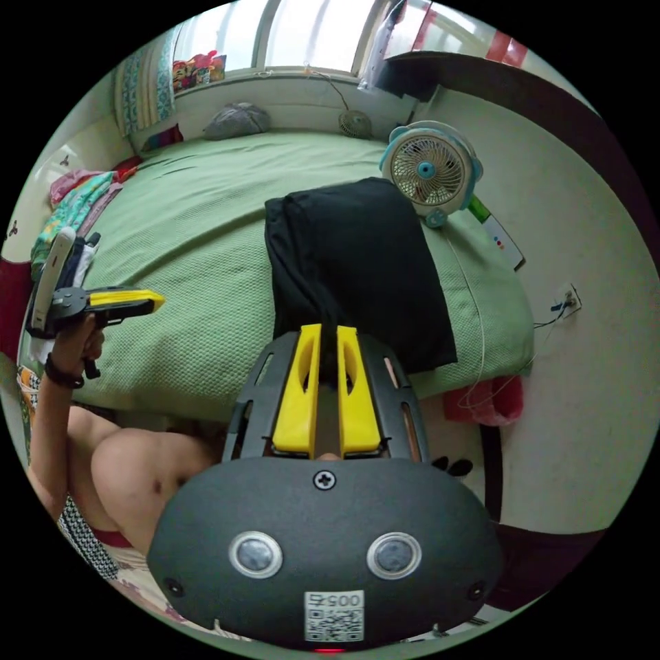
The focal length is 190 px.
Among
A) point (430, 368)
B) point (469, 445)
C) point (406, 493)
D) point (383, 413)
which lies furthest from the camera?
point (469, 445)

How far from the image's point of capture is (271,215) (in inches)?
11.30

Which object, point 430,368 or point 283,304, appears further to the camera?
point 430,368

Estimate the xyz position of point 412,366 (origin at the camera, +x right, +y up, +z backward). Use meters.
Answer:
(0.118, -0.046, -0.266)

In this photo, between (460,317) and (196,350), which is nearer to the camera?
(196,350)

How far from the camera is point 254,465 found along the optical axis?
0.05 meters

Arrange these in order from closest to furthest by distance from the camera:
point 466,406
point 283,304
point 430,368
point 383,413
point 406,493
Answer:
1. point 406,493
2. point 383,413
3. point 283,304
4. point 430,368
5. point 466,406

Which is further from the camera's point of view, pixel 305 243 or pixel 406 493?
pixel 305 243

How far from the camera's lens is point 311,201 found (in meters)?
0.26

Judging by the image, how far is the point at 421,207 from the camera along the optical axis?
44.9 centimetres

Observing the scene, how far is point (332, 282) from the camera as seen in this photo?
242 mm

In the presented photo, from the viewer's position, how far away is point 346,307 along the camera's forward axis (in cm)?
24.1

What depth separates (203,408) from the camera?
26.3cm

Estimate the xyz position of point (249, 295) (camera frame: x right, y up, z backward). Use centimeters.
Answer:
(-14.0, 6.6, -30.5)

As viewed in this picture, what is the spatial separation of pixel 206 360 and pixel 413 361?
0.31 meters

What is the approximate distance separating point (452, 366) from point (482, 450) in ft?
2.93

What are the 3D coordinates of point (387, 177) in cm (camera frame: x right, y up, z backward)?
(16.2, 46.0, -44.1)

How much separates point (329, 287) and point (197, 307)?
0.768 feet

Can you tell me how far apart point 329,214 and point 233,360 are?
0.846 ft

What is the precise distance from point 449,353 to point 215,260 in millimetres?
457

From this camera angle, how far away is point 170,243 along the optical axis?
31.5 cm

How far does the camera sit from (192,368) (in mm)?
250

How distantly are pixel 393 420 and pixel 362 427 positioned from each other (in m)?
0.01
